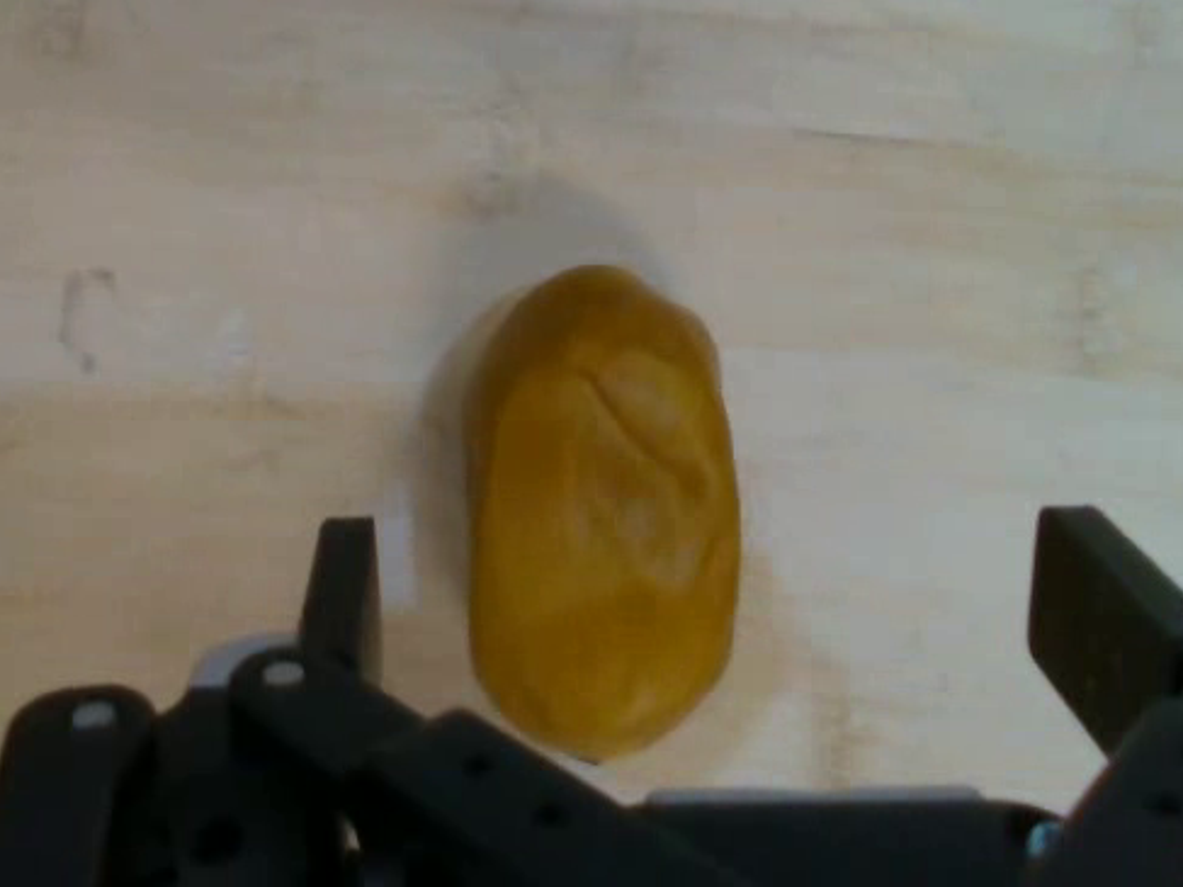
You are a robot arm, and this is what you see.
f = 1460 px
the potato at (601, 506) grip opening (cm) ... 5.0
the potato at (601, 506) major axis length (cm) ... 9.4
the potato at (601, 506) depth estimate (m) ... 0.265
